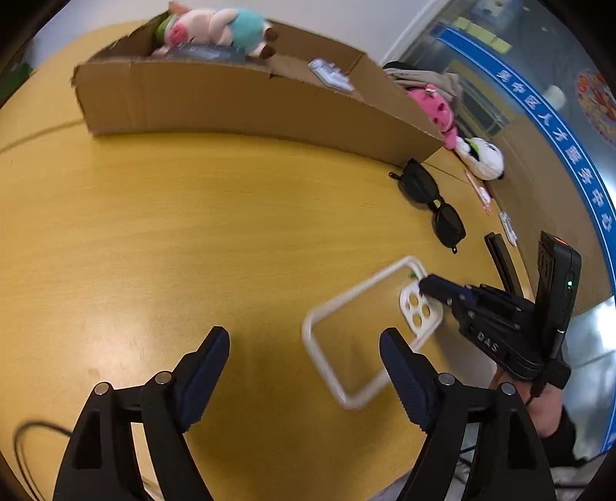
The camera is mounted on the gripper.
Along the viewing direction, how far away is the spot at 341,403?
Approximately 14.8cm.

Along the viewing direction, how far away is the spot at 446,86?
Approximately 47.9cm.

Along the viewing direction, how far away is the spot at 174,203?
Approximately 15.5cm.

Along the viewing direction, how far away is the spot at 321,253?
Approximately 19.3cm.

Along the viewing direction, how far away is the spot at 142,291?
Approximately 12.4cm.

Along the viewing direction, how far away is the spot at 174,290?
Approximately 13.4cm.

